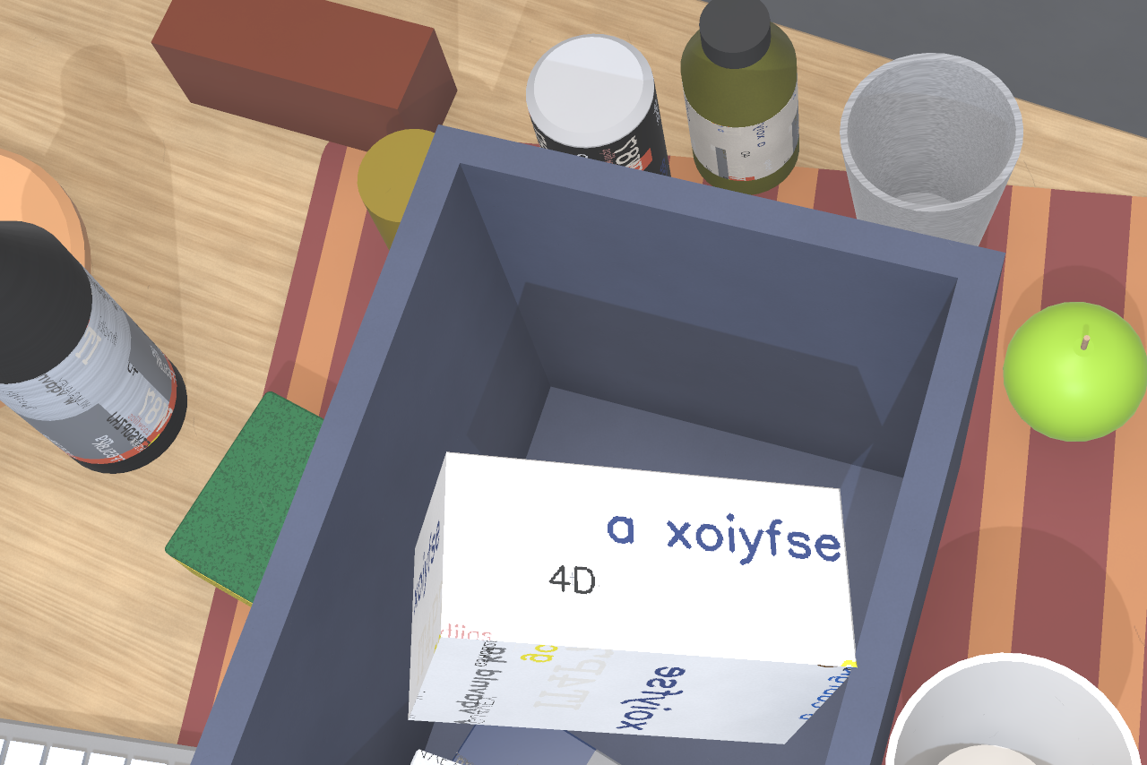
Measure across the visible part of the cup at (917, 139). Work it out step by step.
True size ≈ 7.3 cm
Endpoints: (841, 122), (1016, 162)
Size in the image = √((1016 − 841)² + (162 − 122)²) = 180 px
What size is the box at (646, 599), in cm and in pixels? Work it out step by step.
True size ≈ 14.1 cm
Endpoints: (413, 585), (851, 613)
Size in the image = √((851 − 413)² + (613 − 585)²) = 439 px
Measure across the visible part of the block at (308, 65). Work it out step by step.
True size ≈ 14.5 cm
Endpoints: (158, 26), (450, 103)
Size in the image = √((450 − 158)² + (103 − 26)²) = 302 px
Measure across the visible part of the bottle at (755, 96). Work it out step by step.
True size ≈ 5.0 cm
Endpoints: (685, 99), (798, 95)
Size in the image = √((798 − 685)² + (99 − 95)²) = 113 px
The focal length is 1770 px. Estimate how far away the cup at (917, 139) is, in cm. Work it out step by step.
Depth = focal length × true size ÷ size in the image = 1770 × 7.3 ÷ 180 = 71.8 cm
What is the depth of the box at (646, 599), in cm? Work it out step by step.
Depth = focal length × true size ÷ size in the image = 1770 × 14.1 ÷ 439 = 56.8 cm
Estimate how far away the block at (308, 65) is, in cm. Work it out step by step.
Depth = focal length × true size ÷ size in the image = 1770 × 14.5 ÷ 302 = 85.0 cm
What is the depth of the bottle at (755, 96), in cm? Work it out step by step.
Depth = focal length × true size ÷ size in the image = 1770 × 5.0 ÷ 113 = 78.3 cm
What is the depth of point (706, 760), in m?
0.744
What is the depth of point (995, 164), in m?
0.759
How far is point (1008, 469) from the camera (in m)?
0.775
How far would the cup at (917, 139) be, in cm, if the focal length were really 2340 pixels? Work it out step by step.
Depth = focal length × true size ÷ size in the image = 2340 × 7.3 ÷ 180 = 94.9 cm
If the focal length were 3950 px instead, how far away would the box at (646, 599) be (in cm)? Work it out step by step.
Depth = focal length × true size ÷ size in the image = 3950 × 14.1 ÷ 439 = 126.9 cm
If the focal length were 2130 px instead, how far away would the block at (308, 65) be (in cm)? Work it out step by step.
Depth = focal length × true size ÷ size in the image = 2130 × 14.5 ÷ 302 = 102.3 cm
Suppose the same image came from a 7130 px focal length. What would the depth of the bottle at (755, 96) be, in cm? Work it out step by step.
Depth = focal length × true size ÷ size in the image = 7130 × 5.0 ÷ 113 = 315.5 cm
